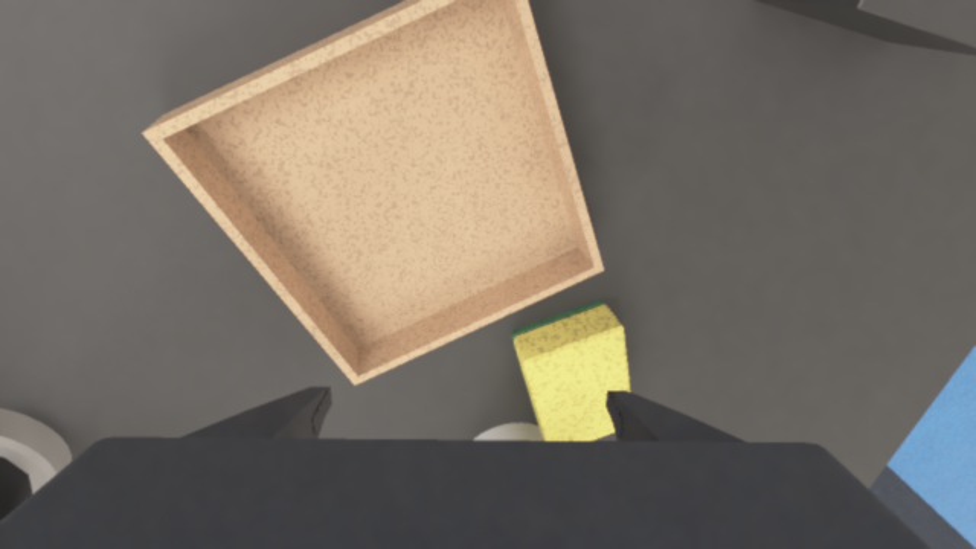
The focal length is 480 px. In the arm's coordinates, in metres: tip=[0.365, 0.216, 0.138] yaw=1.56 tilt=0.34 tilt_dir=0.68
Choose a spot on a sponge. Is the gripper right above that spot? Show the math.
Sponge: at (574, 369)
Going straight down, the gripper lands at: (413, 193)
Error right in the image ≈ 0.098 m
Error up in the image ≈ -0.121 m
Image right, in the arm's axes = (cos(yaw), sin(yaw)) = (cos(1.56), sin(1.56)) = (0.011, 1.000)
Image up, in the arm's axes = (-sin(yaw), cos(yaw)) = (-1.000, 0.011)
Move = error right · image right + error up · image up = 0.098 · (0.011, 1.000) + (-0.121) · (-1.000, 0.011) = (0.122, 0.097) m
Goal = tip + move = (0.365, 0.216) + (0.122, 0.097) = (0.487, 0.313) m
Length of the move = √(0.122² + 0.097²) = 0.156 m
Lined up (within 0.02 m)? 0.156 ≥ 0.02, so no
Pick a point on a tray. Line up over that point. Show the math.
Tray: at (395, 177)
Going straight down, the gripper lands at: (413, 193)
Error right in the image ≈ -0.009 m
Error up in the image ≈ 0.010 m
Image right, in the arm's axes = (cos(yaw), sin(yaw)) = (cos(1.56), sin(1.56)) = (0.011, 1.000)
Image up, in the arm's axes = (-sin(yaw), cos(yaw)) = (-1.000, 0.011)
Move = error right · image right + error up · image up = -0.009 · (0.011, 1.000) + 0.010 · (-1.000, 0.011) = (-0.010, -0.009) m
Goal = tip + move = (0.365, 0.216) + (-0.010, -0.009) = (0.355, 0.207) m
Length of the move = √((-0.010)² + (-0.009)²) = 0.013 m
Lined up before the move (within 0.02 m)? 0.013 < 0.02, so yes
